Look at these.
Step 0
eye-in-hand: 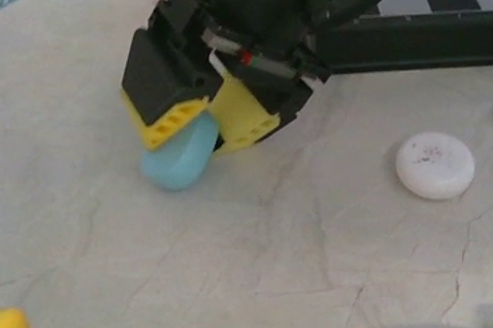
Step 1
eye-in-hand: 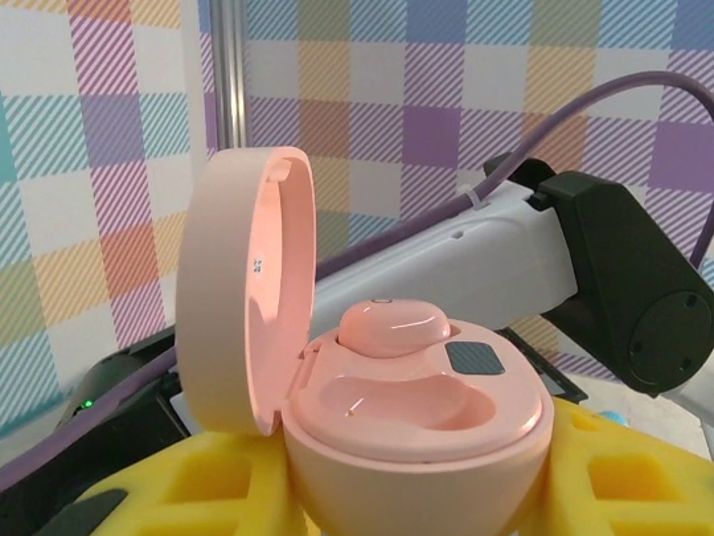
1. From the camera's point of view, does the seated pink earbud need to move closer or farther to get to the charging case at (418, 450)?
closer
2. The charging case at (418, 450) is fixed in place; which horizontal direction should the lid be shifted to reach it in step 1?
right
